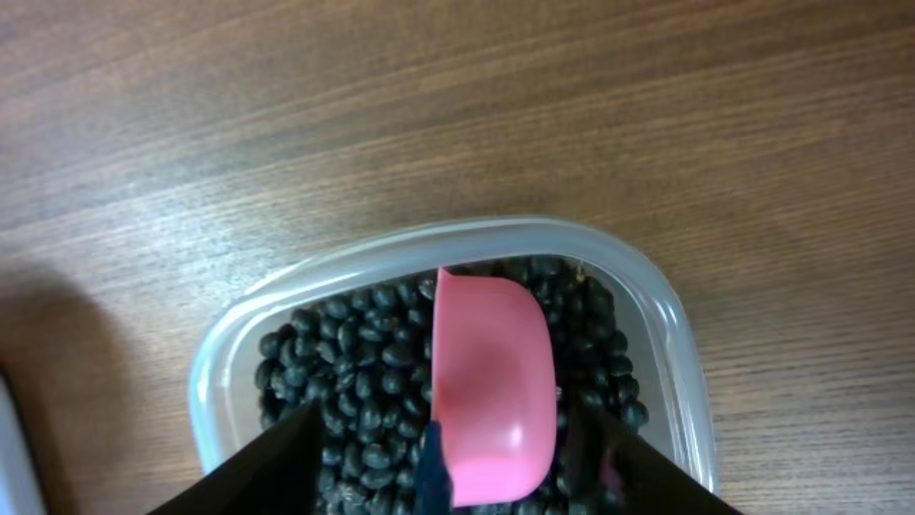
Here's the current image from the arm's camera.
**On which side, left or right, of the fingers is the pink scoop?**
right

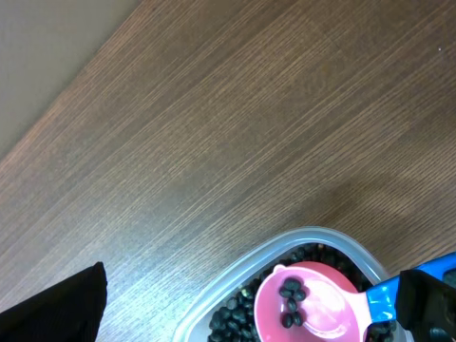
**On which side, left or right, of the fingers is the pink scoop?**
right

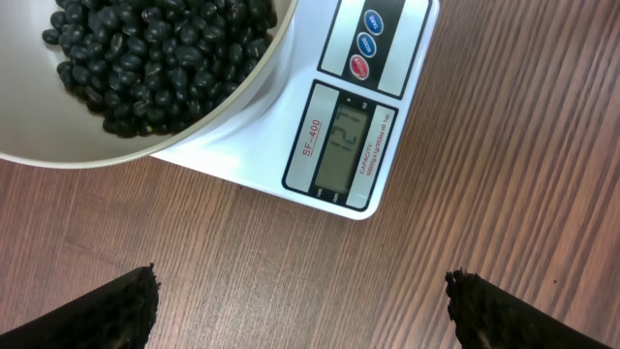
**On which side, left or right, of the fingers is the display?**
right

